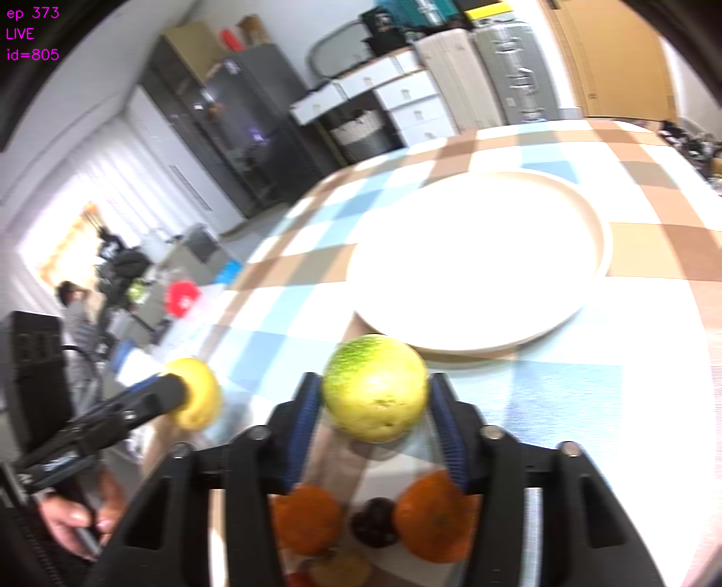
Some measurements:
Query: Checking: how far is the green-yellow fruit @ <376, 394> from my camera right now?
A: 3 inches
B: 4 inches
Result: B: 4 inches
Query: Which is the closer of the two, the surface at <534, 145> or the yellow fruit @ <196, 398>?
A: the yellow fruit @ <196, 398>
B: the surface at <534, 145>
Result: A: the yellow fruit @ <196, 398>
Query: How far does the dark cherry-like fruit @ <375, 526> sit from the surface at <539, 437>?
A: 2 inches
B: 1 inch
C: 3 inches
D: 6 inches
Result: C: 3 inches
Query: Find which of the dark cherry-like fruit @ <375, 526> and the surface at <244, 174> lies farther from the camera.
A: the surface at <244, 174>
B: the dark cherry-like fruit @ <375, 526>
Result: A: the surface at <244, 174>
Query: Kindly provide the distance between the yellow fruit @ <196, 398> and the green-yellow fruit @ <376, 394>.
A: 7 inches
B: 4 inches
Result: B: 4 inches
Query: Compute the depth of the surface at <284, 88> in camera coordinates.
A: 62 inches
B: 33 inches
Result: A: 62 inches
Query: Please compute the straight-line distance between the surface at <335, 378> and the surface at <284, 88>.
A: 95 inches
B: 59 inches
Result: A: 95 inches
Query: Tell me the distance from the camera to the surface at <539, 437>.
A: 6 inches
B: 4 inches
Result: B: 4 inches
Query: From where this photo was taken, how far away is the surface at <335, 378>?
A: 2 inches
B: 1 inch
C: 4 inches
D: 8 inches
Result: C: 4 inches
